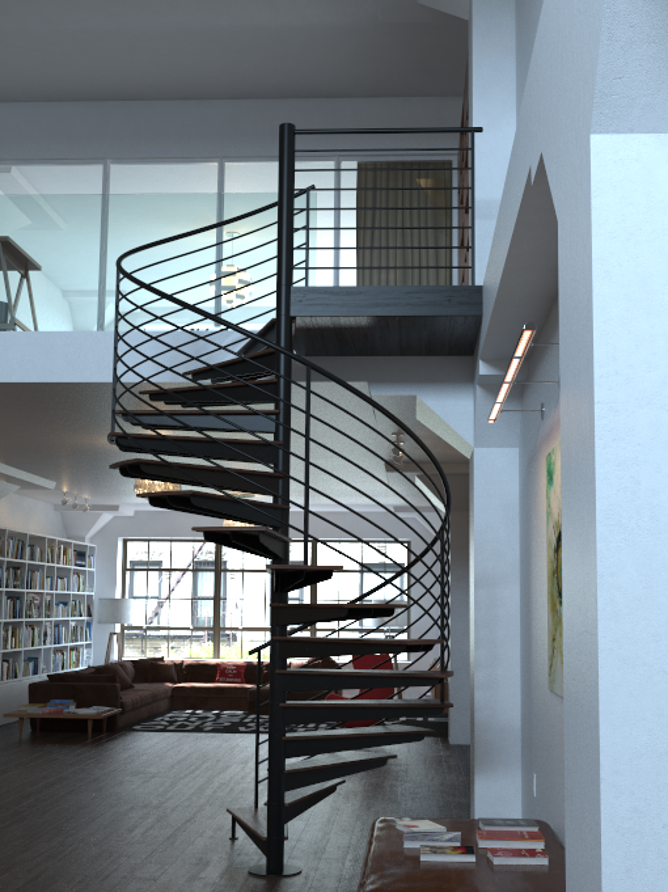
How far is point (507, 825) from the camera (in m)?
5.347
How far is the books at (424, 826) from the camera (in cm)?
534.9
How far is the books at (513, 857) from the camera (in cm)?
472.4
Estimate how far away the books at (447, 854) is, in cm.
476.5
